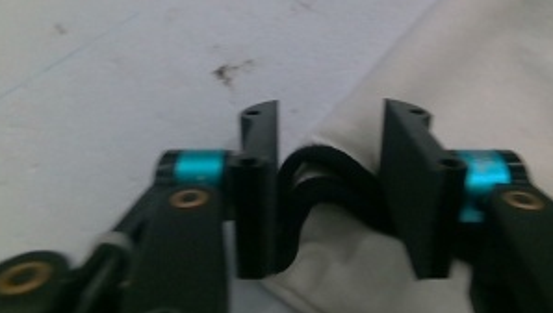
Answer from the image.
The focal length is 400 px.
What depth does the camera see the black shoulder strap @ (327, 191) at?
~9.5 cm
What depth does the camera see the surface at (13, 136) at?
~11.8 cm
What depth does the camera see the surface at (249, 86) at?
~12.7 cm
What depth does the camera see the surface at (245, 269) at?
~8.1 cm
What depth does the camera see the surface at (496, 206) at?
~6.7 cm
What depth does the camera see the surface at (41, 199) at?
~11.0 cm
